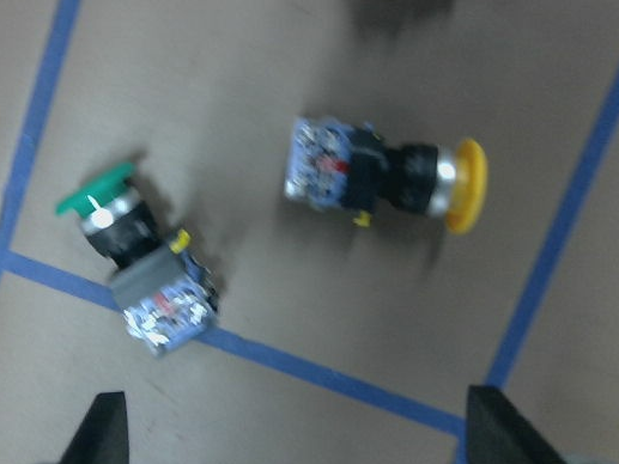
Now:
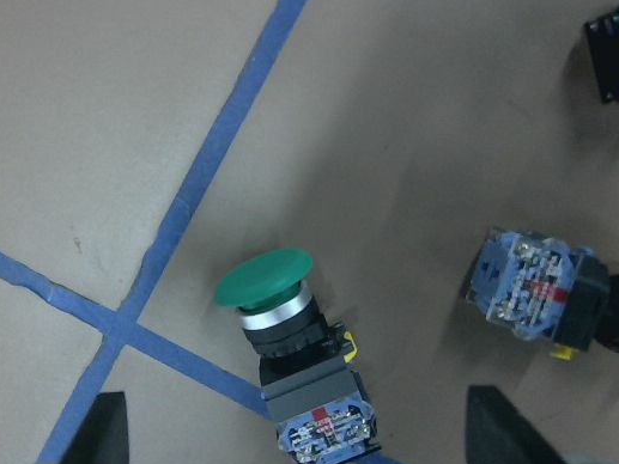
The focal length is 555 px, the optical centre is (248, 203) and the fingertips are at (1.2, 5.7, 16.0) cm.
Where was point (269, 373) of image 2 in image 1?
[118, 273]
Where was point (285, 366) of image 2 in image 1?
[126, 262]
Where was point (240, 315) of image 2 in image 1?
[80, 223]
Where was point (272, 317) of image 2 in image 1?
[104, 219]
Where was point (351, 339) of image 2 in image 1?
[184, 234]
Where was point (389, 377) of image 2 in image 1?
[234, 268]
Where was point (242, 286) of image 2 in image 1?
[74, 197]
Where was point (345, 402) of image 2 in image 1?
[178, 285]
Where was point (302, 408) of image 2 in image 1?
[141, 295]
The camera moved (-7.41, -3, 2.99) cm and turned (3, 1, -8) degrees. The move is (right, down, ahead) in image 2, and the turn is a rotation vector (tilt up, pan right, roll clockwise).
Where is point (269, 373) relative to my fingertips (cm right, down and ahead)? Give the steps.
In image 1: (118, 273)
Lens distortion: small
Without the rotation = (118, 273) rotated by (-3, -1, 8) degrees = (96, 283)
Disparity in x = 96 − 269 = -173 px
Pixels from centre = 96 − 248 = -152 px
Depth = (focal length × move right − pixels from centre × move ahead) / disparity = (555 × (-7.41) − (-152) × 2.99) / (-173) = (-4112.55 − (-454.48)) / (-173) = -3658.07 / (-173) = 21.1 cm
Right of the camera = (x − centre x) × depth / focal length = (269 − 248) × 21.1 / 555 = 0.8 cm
Down from the camera = (y − centre y) × depth / focal length = (373 − 203) × 21.1 / 555 = 6.5 cm
From the fingertips = (right, down, depth) − fingertips = (0.8, 6.5, 21.1) − (1.2, 5.7, 16.0) = (-0.4, 0.8, 5.1) cm
Would closing now pinch that exact spot? no
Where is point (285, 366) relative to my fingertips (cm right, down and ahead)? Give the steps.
In image 1: (126, 262)
Lens distortion: small
Without the rotation = (126, 262) rotated by (-3, -1, 8) degrees = (106, 273)
Disparity in x = 106 − 285 = -179 px
Pixels from centre = 106 − 248 = -142 px
Depth = (focal length × move right − pixels from centre × move ahead) / disparity = (555 × (-7.41) − (-142) × 2.99) / (-179) = (-4112.55 − (-424.58)) / (-179) = -3687.97 / (-179) = 20.6 cm
Right of the camera = (x − centre x) × depth / focal length = (285 − 248) × 20.6 / 555 = 1.4 cm
Down from the camera = (y − centre y) × depth / focal length = (366 − 203) × 20.6 / 555 = 6.1 cm
From the fingertips = (right, down, depth) − fingertips = (1.4, 6.1, 20.6) − (1.2, 5.7, 16.0) = (0.2, 0.4, 4.6) cm
Would closing now pinch that exact spot? no
